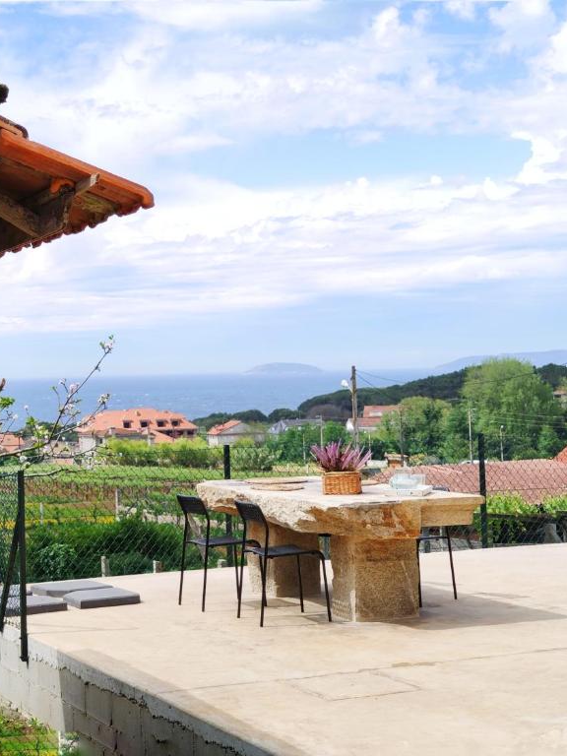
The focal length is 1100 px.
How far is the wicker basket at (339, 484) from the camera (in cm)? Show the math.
Endpoints: (321, 483), (361, 482)
True size: about 26.5 cm
Size in the image = sqrt((361 - 321)^2 + (483 - 482)^2) = 40 px
Depth = focal length * true size / size in the image = 1100 * 26.5 / 40 = 728.8 cm
